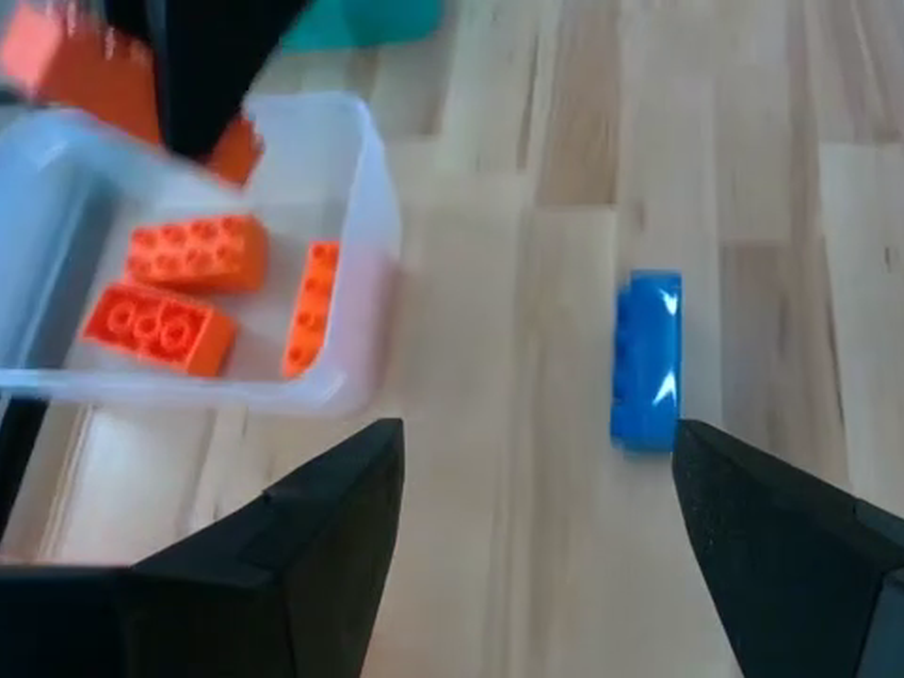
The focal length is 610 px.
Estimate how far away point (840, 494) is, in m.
0.078
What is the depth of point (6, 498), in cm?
28.3
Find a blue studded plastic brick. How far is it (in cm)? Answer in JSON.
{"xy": [646, 373], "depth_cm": 22.1}
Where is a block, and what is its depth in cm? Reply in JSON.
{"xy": [147, 322], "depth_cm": 28.5}
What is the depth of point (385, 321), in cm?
27.6
